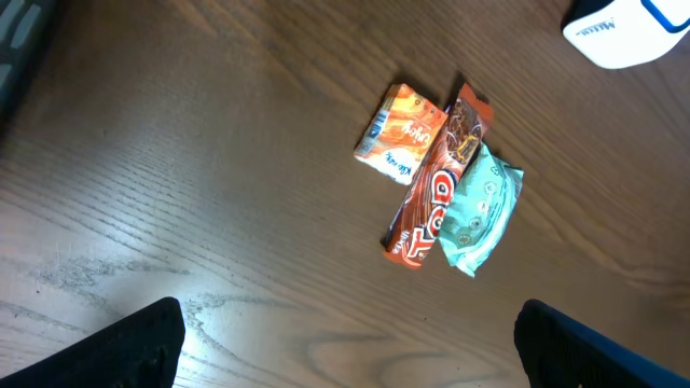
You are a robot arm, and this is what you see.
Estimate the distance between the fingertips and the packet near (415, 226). roughly 24.6 cm
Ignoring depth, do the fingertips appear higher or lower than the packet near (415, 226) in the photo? lower
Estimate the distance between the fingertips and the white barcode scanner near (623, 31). roughly 37.8 cm
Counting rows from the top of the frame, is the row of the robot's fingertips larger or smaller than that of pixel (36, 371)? smaller
